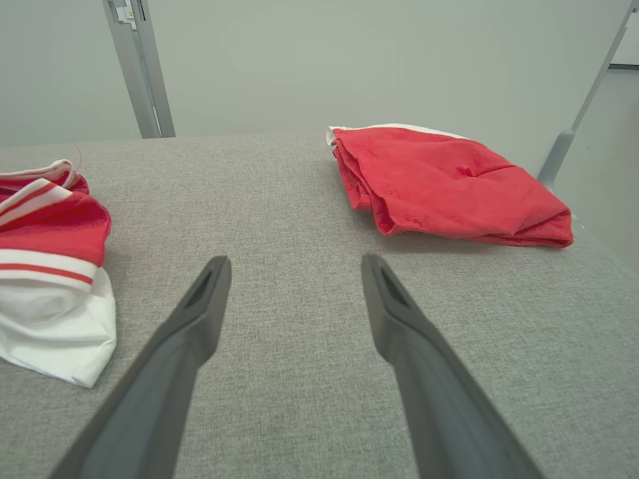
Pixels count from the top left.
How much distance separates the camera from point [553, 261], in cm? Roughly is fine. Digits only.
27

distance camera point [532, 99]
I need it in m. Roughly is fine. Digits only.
0.78

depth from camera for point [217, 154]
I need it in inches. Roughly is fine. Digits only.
13

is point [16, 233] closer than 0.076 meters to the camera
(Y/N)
N

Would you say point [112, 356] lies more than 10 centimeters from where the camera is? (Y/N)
Y

